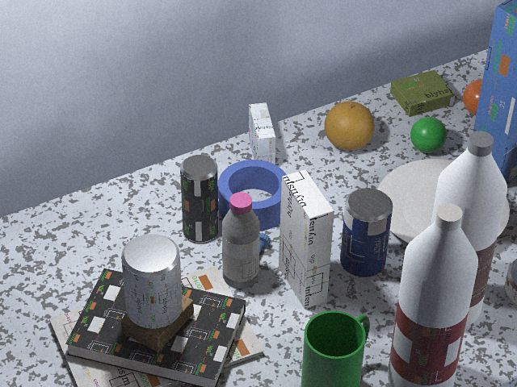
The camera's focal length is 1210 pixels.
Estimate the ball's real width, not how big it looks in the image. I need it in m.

0.06 metres.

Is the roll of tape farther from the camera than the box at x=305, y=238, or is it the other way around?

The roll of tape.

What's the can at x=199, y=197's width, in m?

0.05 metres.

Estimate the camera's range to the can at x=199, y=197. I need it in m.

1.71 metres.

